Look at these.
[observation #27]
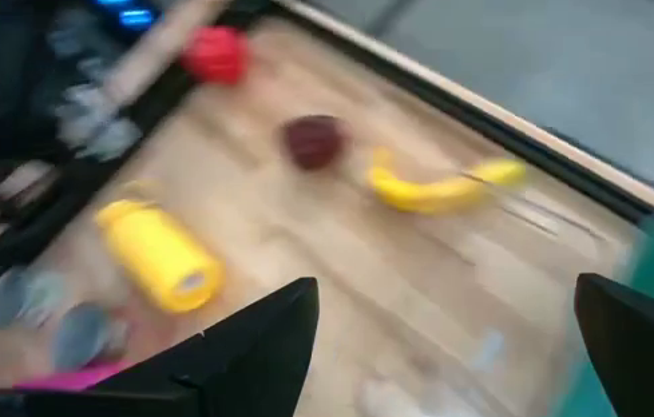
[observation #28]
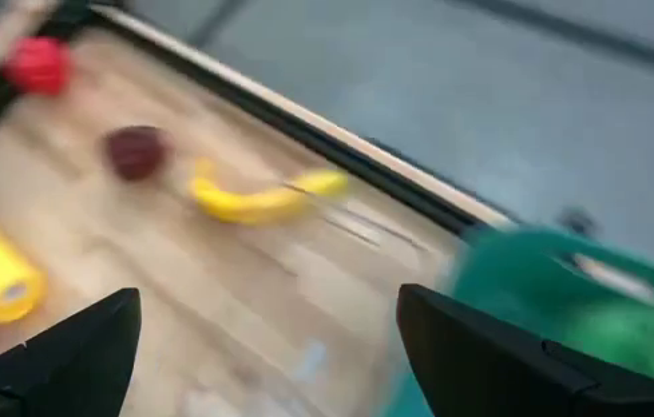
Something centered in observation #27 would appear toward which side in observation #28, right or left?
Left.
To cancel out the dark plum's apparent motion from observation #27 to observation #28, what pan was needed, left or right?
Left.
